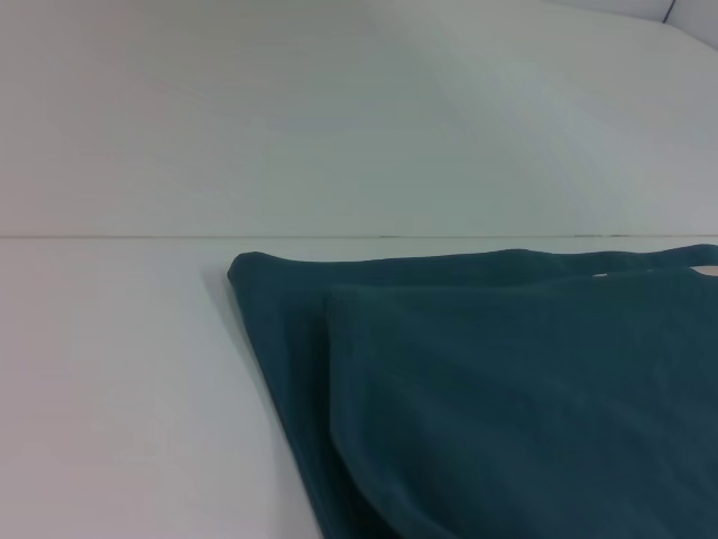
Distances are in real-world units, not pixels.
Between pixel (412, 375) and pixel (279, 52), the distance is 39.3 cm.
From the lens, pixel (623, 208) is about 51.0 cm away.
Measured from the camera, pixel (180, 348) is 28.9 cm away.
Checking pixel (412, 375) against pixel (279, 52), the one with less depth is pixel (412, 375).
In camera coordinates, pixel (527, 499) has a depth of 26.0 cm.
